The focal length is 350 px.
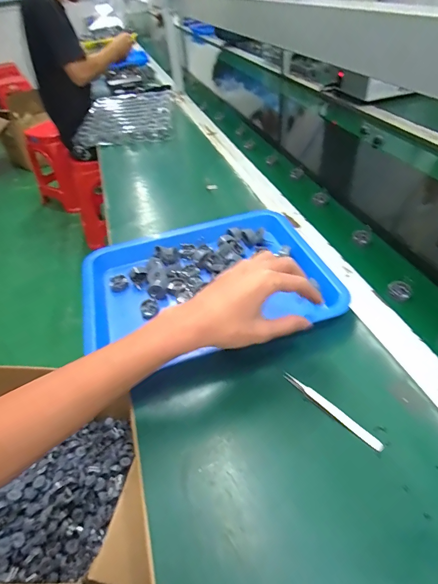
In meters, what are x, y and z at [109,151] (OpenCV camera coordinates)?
(-0.320, -0.412, 1.034)

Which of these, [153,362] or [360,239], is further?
[360,239]

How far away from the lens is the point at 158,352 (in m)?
0.33

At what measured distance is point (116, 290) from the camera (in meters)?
0.53

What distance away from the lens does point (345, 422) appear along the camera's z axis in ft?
1.16

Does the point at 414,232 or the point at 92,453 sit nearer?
the point at 92,453

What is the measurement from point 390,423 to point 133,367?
25.7 cm

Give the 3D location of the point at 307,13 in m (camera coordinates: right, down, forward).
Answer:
(0.324, -1.019, 1.291)

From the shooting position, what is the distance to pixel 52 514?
77.4cm

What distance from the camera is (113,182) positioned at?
3.537 ft

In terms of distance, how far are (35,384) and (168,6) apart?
137.3 cm

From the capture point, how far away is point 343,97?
1.15 m

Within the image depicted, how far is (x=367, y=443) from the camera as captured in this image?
1.103ft

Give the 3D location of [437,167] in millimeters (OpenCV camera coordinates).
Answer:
(714, -408, 1154)

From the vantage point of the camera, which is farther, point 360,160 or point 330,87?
point 360,160

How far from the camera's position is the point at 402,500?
298mm

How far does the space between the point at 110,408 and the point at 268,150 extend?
823 mm

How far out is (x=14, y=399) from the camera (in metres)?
0.32

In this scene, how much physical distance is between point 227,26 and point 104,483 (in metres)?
1.53

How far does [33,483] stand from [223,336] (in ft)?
2.51

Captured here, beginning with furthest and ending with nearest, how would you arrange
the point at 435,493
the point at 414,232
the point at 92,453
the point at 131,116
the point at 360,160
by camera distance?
the point at 360,160
the point at 414,232
the point at 131,116
the point at 92,453
the point at 435,493

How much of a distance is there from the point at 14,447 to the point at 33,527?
0.63 meters

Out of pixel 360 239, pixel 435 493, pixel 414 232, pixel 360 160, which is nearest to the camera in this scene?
pixel 435 493
